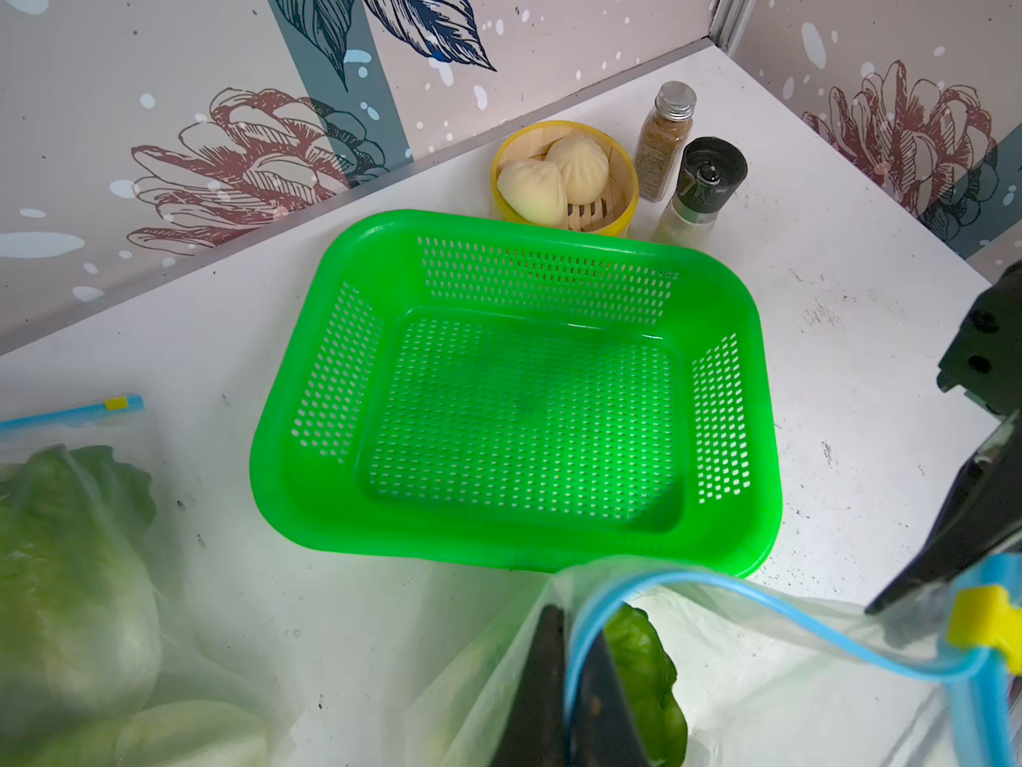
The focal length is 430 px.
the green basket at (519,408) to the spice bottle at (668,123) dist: 33 centimetres
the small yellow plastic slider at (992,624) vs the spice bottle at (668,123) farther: The spice bottle
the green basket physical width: 27 centimetres
